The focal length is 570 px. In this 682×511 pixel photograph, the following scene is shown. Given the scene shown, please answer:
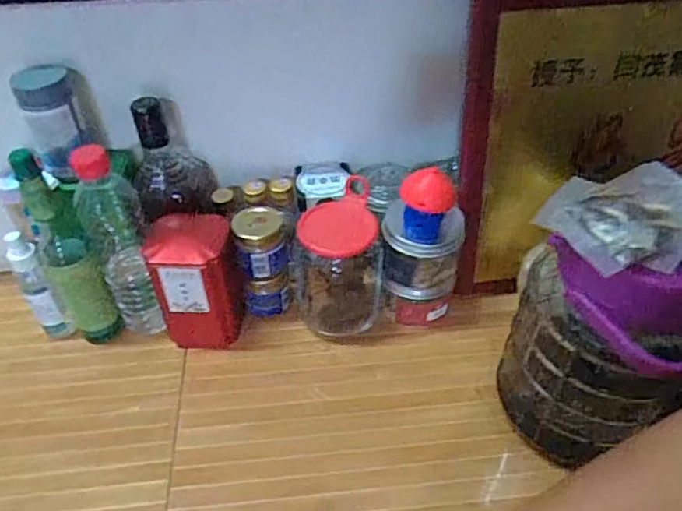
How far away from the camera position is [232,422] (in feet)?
1.90

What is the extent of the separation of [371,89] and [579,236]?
368 mm

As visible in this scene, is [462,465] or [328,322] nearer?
[462,465]

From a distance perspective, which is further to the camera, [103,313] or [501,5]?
[103,313]

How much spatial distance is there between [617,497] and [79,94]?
0.58 metres

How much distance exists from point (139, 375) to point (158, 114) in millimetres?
282

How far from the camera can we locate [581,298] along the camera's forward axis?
16.67 inches

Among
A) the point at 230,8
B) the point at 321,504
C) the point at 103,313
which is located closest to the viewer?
the point at 321,504

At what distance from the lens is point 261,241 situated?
0.59 m

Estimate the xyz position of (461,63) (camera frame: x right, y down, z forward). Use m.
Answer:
(0.133, -0.212, 0.628)

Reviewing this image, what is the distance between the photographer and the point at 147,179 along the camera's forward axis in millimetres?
612

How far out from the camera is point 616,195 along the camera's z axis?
414 millimetres

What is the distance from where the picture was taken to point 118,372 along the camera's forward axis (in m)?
0.62

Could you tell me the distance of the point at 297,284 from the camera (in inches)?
25.88

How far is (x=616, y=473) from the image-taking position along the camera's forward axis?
0.36m

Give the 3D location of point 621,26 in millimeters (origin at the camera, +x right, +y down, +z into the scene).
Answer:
(269, -219, 544)

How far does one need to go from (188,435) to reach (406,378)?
0.765ft

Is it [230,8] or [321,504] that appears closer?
[321,504]

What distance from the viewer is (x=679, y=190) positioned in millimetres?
407

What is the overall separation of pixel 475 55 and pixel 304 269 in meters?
0.30

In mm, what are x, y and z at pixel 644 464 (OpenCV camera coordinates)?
(185, 128, 347)

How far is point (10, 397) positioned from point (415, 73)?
56.6cm

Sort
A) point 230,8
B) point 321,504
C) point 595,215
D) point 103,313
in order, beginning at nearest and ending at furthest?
point 595,215 < point 321,504 < point 230,8 < point 103,313
